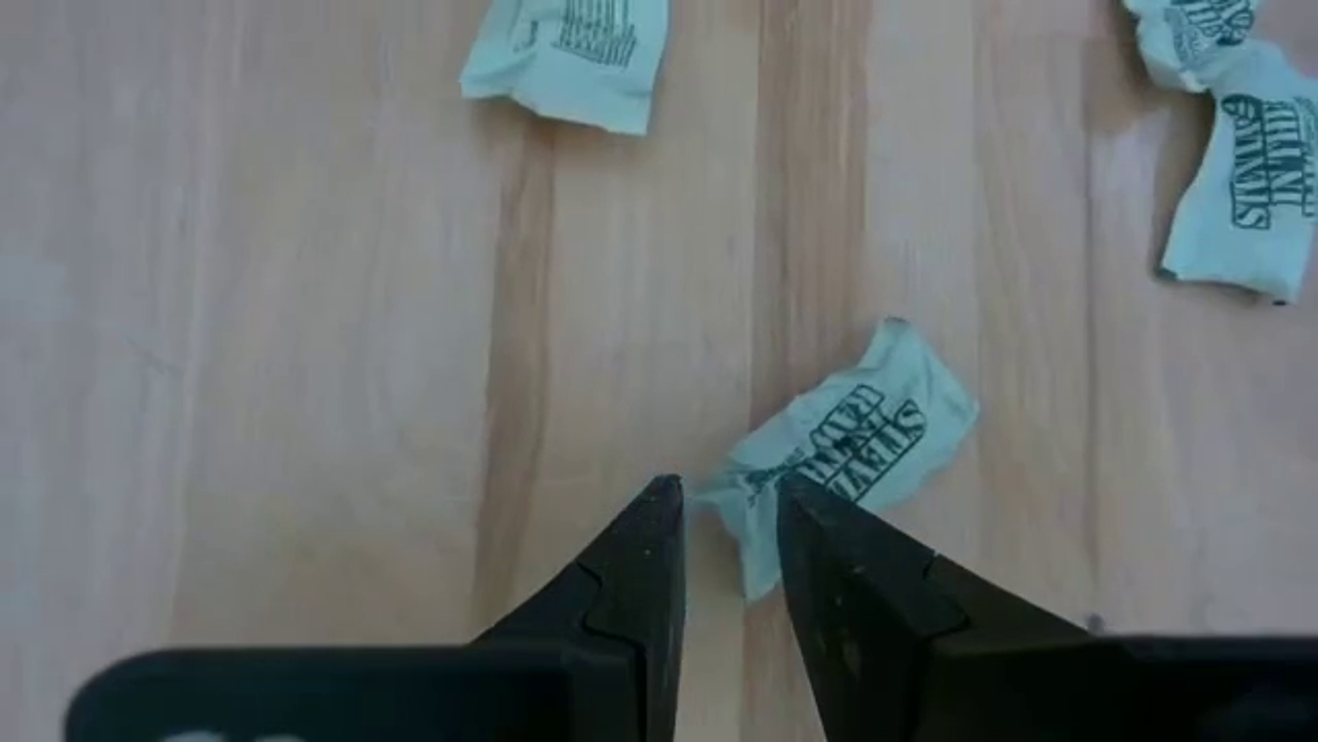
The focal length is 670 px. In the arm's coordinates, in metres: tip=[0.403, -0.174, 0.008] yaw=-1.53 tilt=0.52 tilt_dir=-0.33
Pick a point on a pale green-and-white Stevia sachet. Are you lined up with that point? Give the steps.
Pale green-and-white Stevia sachet: at (1242, 227)
Where the gripper would land: (722, 493)
Offset right in the image ≈ 0.111 m
Offset up in the image ≈ 0.052 m
Image right, in the arm's axes = (cos(yaw), sin(yaw)) = (cos(-1.53), sin(-1.53)) = (0.041, -0.999)
Image up, in the arm's axes = (-sin(yaw), cos(yaw)) = (0.999, 0.041)
Move = offset right × image right + offset up × image up = 0.111 × (0.041, -0.999) + 0.052 × (0.999, 0.041) = (0.056, -0.109) m
New position = tip + move = (0.403, -0.174) + (0.056, -0.109) = (0.459, -0.283) m
Distance to move = √(0.056² + (-0.109)²) = 0.123 m
Lined up (within 0.02 m)? 0.123 ≥ 0.02, so no
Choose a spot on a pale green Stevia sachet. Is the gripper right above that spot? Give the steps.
Pale green Stevia sachet: at (565, 52)
Where the gripper would land: (722, 493)
Offset right in the image ≈ -0.027 m
Offset up in the image ≈ 0.076 m
Image right, in the arm's axes = (cos(yaw), sin(yaw)) = (cos(-1.53), sin(-1.53)) = (0.041, -0.999)
Image up, in the arm's axes = (-sin(yaw), cos(yaw)) = (0.999, 0.041)
Move = offset right × image right + offset up × image up = -0.027 × (0.041, -0.999) + 0.076 × (0.999, 0.041) = (0.075, 0.030) m
New position = tip + move = (0.403, -0.174) + (0.075, 0.030) = (0.478, -0.144) m
Distance to move = √(0.075² + 0.030²) = 0.081 m
Lined up (within 0.02 m)? 0.081 ≥ 0.02, so no
